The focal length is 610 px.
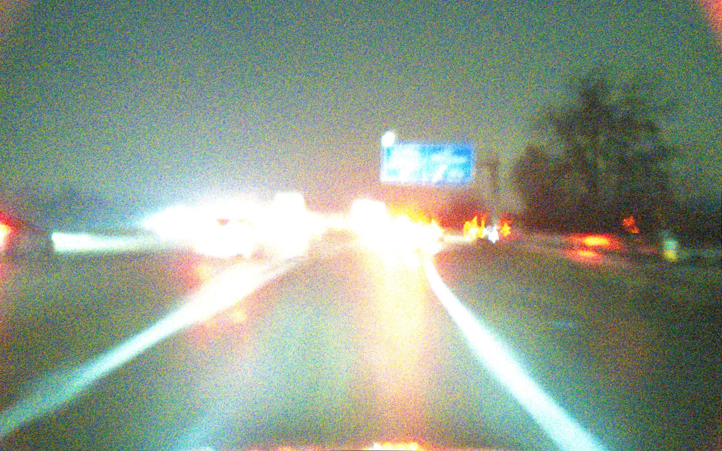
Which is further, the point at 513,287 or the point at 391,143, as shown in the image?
the point at 391,143

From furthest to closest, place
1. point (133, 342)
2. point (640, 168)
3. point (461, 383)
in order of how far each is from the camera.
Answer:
point (640, 168)
point (133, 342)
point (461, 383)

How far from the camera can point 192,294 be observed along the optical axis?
13.0 m

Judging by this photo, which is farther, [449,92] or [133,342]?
[449,92]

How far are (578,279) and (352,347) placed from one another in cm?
1232

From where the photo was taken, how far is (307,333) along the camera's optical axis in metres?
8.44

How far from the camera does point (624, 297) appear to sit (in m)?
13.4

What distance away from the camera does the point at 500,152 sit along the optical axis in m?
54.3

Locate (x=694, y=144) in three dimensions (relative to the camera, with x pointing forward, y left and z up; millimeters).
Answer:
(34204, -18436, 4175)

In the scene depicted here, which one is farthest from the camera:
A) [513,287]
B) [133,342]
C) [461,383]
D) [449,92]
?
[449,92]

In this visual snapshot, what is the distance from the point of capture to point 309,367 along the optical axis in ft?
21.6

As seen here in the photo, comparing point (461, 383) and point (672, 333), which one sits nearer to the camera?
point (461, 383)

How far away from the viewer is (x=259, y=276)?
16.8m

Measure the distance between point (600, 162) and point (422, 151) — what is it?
21757 mm

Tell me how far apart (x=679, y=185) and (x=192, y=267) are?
19774 mm

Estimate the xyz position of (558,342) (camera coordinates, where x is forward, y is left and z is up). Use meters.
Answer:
(8.20, -2.59, -1.55)

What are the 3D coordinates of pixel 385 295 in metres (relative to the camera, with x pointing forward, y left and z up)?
(13.28, -0.40, -1.53)

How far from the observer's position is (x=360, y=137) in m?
55.1

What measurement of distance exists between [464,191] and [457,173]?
1.75 m

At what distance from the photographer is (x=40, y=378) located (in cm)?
596

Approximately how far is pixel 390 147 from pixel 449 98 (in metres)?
6.69

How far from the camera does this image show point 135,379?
5.90m

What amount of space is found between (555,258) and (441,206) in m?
32.1
